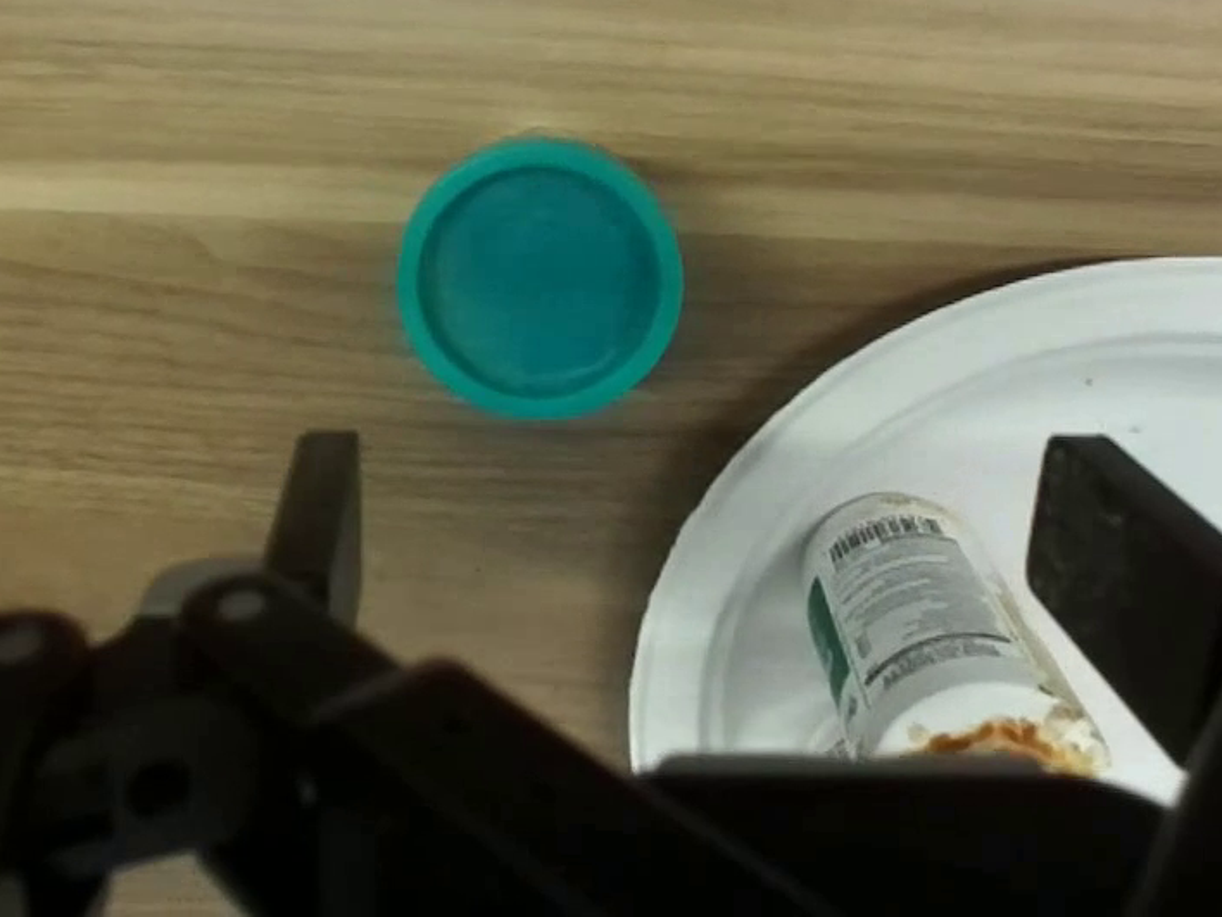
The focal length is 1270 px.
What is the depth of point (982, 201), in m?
0.265
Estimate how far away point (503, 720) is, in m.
0.092
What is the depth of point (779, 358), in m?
0.280
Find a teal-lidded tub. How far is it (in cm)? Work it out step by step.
Position in the image: (537, 278)
Edge pixels: (396, 278), (682, 278)
Size in the image = 682 − 396 = 286 px
Real size ≈ 5.0 cm
Distance from the camera = focal length × real size ÷ size in the image = 1270 × 5.0 ÷ 286 = 22.2 cm
